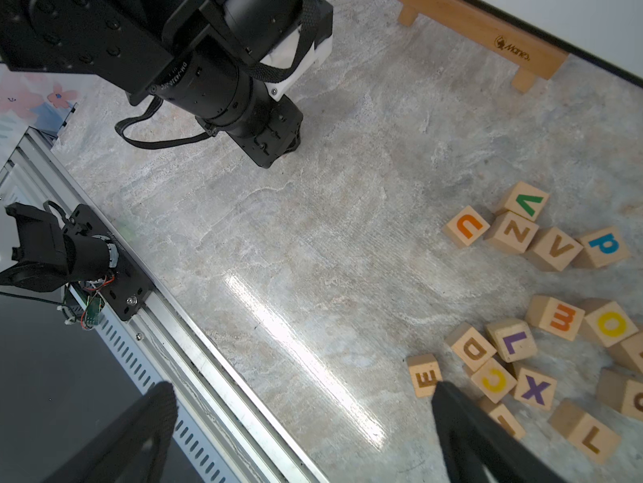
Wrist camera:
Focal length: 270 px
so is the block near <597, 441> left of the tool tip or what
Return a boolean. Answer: false
